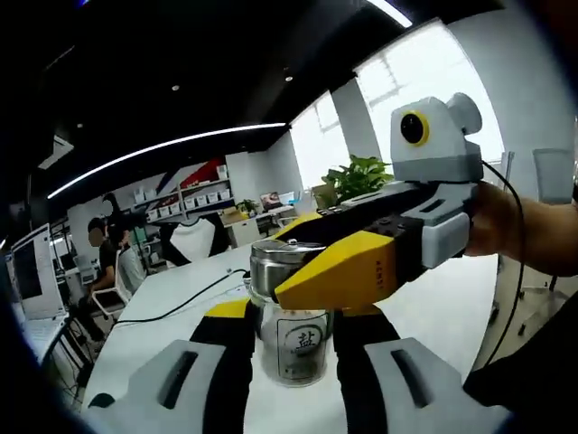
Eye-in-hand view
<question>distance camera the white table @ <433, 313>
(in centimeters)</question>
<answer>approximately 23.3 cm</answer>
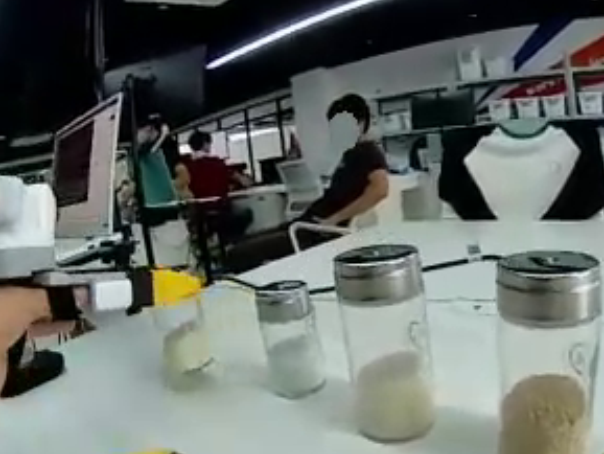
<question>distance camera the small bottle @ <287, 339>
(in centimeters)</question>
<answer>approximately 34.2 cm</answer>
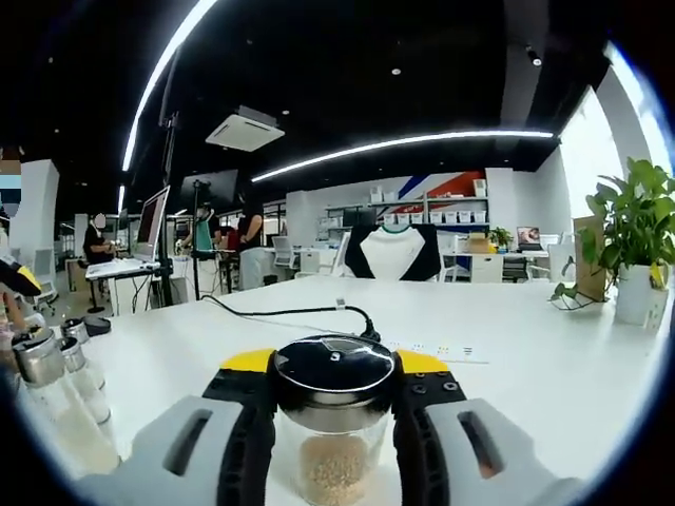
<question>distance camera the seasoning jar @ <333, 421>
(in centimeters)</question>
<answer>approximately 7.4 cm</answer>
